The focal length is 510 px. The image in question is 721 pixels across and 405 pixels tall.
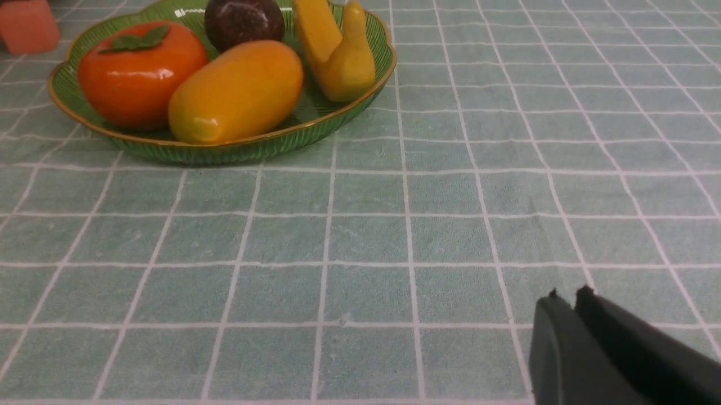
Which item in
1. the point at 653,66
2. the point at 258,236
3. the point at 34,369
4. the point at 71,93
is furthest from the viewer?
the point at 653,66

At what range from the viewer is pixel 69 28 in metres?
0.501

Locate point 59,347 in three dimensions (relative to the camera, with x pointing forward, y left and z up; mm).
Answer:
(241, 146, -64)

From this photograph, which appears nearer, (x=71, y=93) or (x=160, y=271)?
(x=160, y=271)

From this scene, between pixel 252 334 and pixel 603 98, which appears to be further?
pixel 603 98

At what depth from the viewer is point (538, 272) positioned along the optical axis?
0.898 feet

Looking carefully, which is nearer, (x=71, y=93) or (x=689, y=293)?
(x=689, y=293)

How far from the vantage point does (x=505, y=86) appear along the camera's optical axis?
415 mm

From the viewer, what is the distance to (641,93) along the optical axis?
1.332ft

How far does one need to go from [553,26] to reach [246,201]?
1.169ft

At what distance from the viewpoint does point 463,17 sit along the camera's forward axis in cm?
51.4

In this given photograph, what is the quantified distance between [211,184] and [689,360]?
29.1 cm

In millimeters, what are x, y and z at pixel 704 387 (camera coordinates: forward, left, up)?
(77, -50, -27)

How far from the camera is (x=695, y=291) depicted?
26.4 centimetres

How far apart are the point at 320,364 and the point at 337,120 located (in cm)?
16.4

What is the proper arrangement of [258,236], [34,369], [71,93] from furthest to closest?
1. [71,93]
2. [258,236]
3. [34,369]

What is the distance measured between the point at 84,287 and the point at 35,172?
11.8 centimetres

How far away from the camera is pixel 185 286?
267 millimetres

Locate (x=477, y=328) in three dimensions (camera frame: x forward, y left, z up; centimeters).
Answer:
(24.8, -5.1, -5.7)

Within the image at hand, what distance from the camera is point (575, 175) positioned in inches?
13.08

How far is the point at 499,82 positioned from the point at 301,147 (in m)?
0.182

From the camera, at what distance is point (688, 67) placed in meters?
0.435

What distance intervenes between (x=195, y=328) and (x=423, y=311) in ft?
0.367
